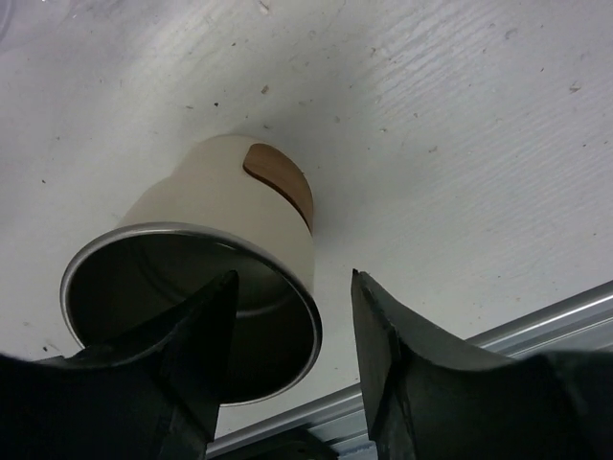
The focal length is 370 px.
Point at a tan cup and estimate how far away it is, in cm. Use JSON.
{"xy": [233, 210], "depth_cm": 10.9}
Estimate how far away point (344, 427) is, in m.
0.288
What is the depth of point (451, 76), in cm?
14.6
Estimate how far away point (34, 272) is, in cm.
21.3
